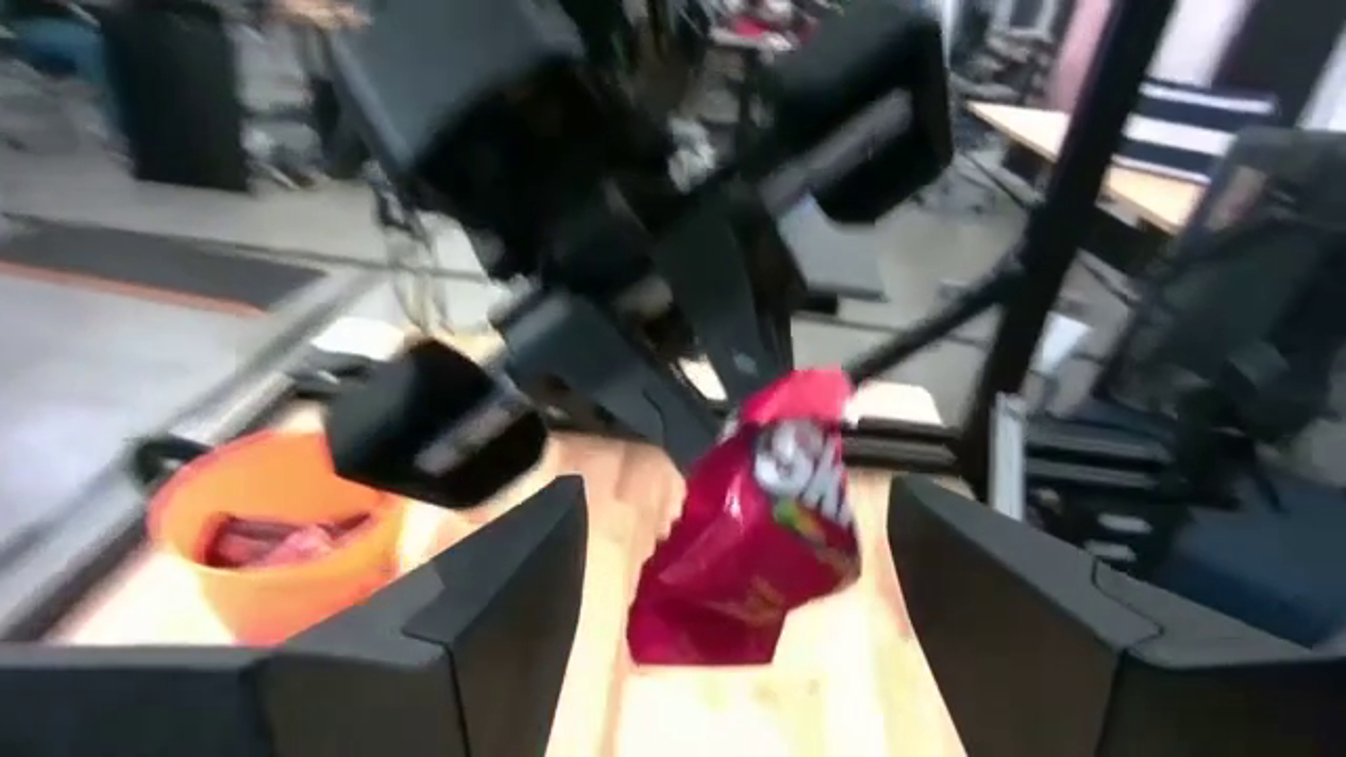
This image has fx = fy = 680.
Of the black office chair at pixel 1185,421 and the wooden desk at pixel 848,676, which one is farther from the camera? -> black office chair
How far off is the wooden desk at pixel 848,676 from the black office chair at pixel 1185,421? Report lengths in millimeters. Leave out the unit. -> 502
